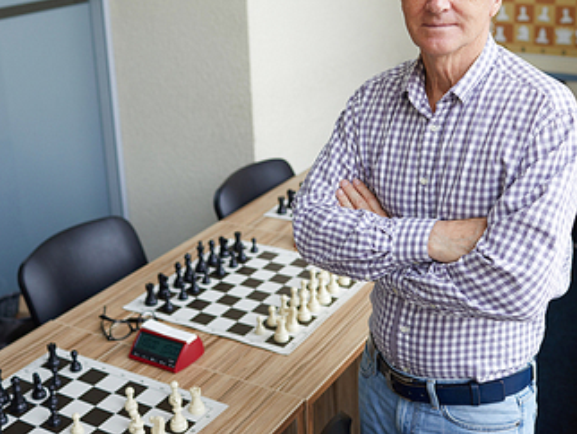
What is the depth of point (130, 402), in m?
1.869
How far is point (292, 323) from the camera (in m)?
2.258
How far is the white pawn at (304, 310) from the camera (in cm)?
231.2
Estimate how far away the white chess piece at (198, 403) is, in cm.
185.6
